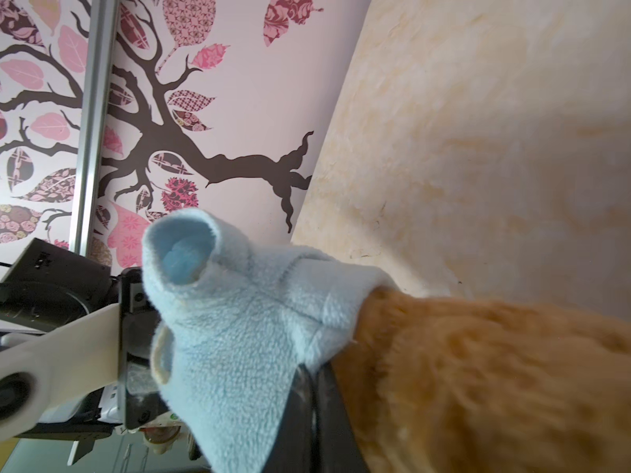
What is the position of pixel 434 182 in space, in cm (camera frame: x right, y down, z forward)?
(13.1, -5.7, 29.1)

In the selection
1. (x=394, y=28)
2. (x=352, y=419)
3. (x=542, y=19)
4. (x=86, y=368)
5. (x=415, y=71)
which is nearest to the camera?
(x=352, y=419)

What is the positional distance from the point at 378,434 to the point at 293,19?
674 millimetres

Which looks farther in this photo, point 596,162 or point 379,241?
point 379,241

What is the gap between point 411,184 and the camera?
0.321 metres

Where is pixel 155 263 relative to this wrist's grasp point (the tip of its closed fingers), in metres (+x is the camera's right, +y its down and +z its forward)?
(-0.064, -0.036, 0.012)

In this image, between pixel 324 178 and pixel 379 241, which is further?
pixel 324 178

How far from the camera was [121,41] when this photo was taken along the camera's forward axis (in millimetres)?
473

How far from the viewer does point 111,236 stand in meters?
0.591

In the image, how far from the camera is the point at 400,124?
361mm

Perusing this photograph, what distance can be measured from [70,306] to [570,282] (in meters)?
0.371

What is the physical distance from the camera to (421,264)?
0.287 metres

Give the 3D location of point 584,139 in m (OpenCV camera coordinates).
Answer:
(0.185, -0.063, 0.181)

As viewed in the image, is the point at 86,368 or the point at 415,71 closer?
the point at 86,368

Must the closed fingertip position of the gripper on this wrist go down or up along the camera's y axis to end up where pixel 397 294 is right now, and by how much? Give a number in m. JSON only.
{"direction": "up", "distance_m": 0.024}

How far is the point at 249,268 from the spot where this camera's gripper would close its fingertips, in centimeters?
4.4

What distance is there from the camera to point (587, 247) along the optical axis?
172 millimetres

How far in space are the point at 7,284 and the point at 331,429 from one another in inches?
10.25

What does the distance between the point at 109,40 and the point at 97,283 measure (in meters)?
0.452

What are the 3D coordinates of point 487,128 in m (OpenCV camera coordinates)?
(0.161, -0.096, 0.246)

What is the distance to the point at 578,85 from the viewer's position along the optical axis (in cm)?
18.9

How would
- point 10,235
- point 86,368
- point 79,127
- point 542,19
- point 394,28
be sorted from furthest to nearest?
point 10,235 > point 79,127 > point 394,28 > point 542,19 > point 86,368

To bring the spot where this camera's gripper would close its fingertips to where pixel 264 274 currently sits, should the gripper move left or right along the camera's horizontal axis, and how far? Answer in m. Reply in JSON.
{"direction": "left", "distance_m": 0.018}

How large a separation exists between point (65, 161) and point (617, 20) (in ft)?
2.539

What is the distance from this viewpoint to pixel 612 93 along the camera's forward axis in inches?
6.78

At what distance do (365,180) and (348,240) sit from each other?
0.306ft

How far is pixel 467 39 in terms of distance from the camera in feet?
0.937
